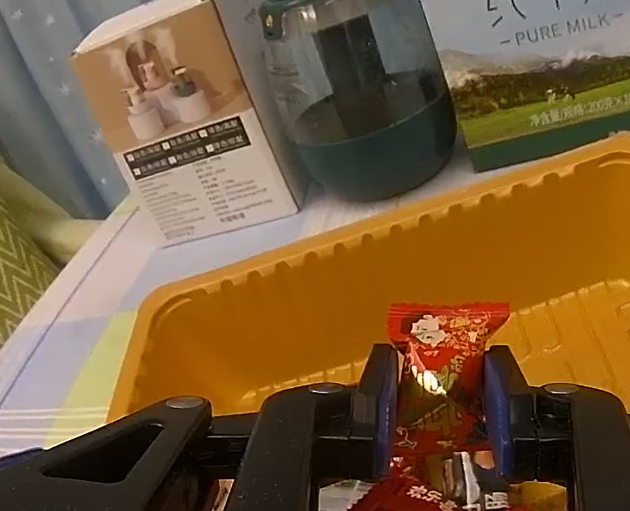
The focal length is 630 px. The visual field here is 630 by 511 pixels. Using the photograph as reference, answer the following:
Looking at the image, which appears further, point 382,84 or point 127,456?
point 382,84

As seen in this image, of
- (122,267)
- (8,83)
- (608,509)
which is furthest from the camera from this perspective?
(8,83)

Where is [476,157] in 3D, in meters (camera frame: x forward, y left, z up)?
(0.437, -0.113, 0.069)

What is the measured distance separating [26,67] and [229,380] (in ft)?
3.577

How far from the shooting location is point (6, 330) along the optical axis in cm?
106.8

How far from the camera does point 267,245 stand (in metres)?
0.481

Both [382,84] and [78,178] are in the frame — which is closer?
[382,84]

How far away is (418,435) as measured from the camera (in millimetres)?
133

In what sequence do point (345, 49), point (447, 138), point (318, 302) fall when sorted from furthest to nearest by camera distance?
point (447, 138)
point (345, 49)
point (318, 302)

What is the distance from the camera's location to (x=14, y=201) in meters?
1.207

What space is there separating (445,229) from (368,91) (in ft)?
0.538

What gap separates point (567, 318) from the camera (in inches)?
11.41

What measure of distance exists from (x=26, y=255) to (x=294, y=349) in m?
0.978

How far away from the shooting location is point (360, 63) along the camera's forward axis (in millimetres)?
414

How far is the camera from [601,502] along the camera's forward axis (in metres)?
0.062

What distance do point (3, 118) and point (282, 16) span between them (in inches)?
43.50

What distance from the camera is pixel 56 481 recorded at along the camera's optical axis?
0.232 feet

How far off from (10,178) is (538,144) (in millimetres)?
1163

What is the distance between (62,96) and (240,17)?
0.818 metres

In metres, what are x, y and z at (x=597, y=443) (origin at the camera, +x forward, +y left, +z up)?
(0.075, -0.036, -0.025)

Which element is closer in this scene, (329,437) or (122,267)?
(329,437)

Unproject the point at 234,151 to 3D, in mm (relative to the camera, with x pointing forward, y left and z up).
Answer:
(481, 62, 78)

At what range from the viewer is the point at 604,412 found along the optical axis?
0.274 ft
